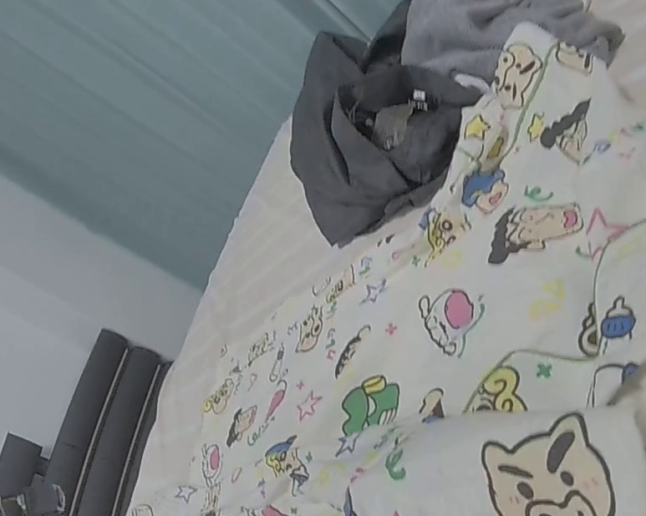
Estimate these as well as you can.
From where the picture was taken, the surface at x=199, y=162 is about 201.0 cm away.
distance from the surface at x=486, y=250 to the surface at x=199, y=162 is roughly 192.4 cm
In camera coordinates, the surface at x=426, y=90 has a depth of 39.2 cm.
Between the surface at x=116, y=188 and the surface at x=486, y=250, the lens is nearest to the surface at x=486, y=250.
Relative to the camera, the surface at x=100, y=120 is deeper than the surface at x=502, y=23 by 157.3 cm.
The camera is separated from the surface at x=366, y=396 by 27.5 cm.
